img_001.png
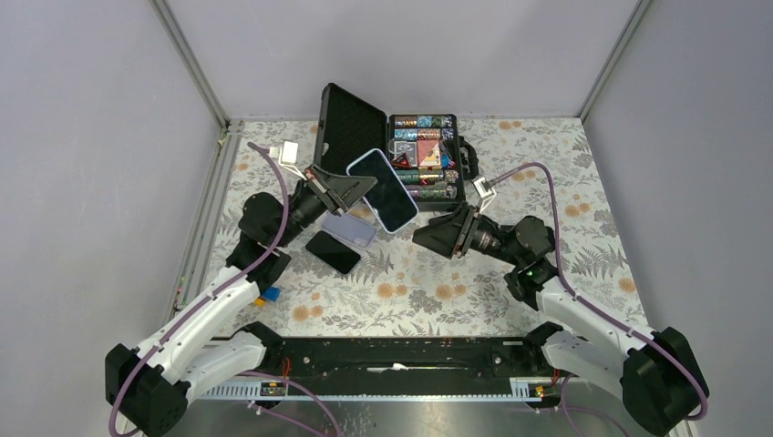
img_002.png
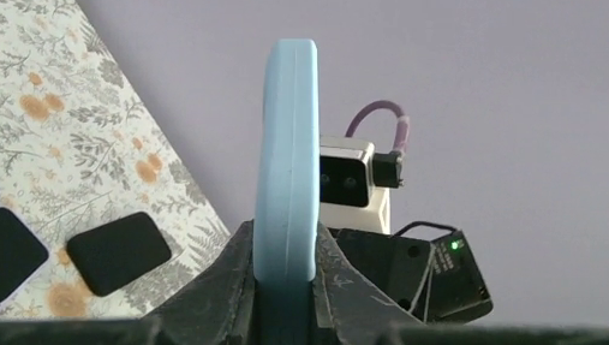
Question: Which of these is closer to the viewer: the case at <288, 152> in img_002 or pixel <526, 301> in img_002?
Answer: case at <288, 152> in img_002

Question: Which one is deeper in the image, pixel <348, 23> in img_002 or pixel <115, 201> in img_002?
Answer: pixel <348, 23> in img_002

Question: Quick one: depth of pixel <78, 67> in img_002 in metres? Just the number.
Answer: 0.770

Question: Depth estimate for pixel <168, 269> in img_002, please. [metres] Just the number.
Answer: 0.681

